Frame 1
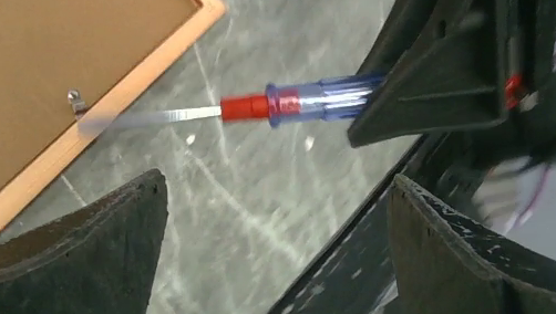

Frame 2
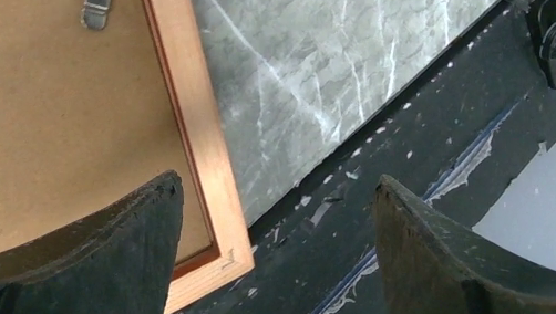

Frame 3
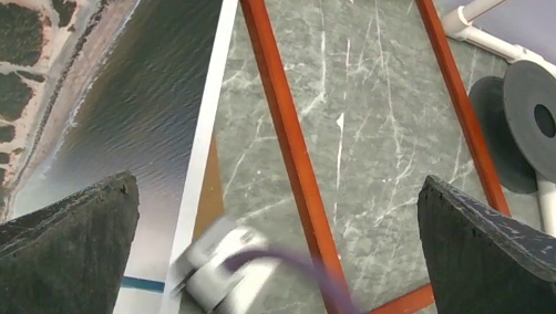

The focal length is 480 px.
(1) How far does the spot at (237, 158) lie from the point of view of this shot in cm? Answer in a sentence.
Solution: The spot at (237, 158) appears at a camera distance of 49.9 cm.
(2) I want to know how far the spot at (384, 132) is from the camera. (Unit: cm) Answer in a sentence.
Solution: The range from the camera to the spot at (384, 132) is 61.5 cm.
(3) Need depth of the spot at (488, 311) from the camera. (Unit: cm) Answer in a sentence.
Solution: In this image, the depth of the spot at (488, 311) is roughly 9.4 cm.
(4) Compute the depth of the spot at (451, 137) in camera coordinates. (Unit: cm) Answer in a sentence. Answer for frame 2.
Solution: The spot at (451, 137) sits 29.5 cm from the camera.
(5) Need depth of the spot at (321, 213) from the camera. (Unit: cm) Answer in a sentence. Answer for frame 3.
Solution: Seen from the camera, the spot at (321, 213) lies at a depth of 51.0 cm.
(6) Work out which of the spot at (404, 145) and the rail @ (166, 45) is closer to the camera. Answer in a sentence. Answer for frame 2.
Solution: The spot at (404, 145) and the rail @ (166, 45) differ in depth, and the closer of them is the rail @ (166, 45).
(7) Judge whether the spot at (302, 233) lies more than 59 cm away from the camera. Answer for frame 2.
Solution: No.
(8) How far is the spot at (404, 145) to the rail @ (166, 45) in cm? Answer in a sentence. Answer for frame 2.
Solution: In the real scene, the spot at (404, 145) and the rail @ (166, 45) are separated by 15.7 cm, point to point.
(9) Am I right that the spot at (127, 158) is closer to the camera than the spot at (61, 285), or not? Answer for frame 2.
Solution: No.
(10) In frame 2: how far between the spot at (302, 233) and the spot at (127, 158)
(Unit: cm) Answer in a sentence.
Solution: The actual distance between the spot at (302, 233) and the spot at (127, 158) is close to 10.5 cm.
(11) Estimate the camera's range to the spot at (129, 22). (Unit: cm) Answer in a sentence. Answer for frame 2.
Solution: The spot at (129, 22) appears at a camera distance of 17.3 cm.
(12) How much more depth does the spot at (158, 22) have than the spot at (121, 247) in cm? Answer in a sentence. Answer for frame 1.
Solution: The spot at (158, 22) sits deeper in the scene than the spot at (121, 247), by 22.6 cm.
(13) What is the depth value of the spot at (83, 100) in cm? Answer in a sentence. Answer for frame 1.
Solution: The spot at (83, 100) sits 29.9 cm from the camera.
